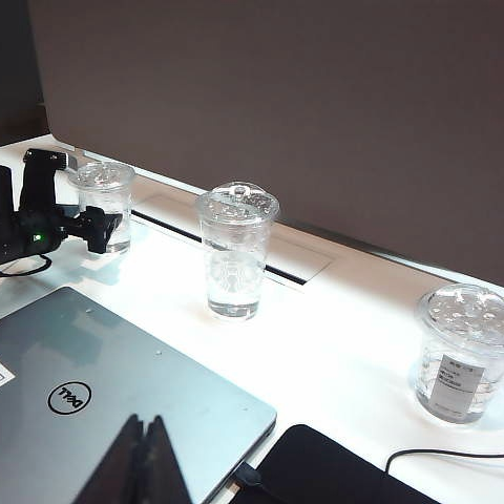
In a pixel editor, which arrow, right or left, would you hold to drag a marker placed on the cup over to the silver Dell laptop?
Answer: Left.
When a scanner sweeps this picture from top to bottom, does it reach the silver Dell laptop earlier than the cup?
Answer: No.
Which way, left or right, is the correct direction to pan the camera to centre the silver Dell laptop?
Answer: Left.
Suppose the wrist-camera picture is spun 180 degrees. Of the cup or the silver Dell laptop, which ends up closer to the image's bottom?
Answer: The cup.
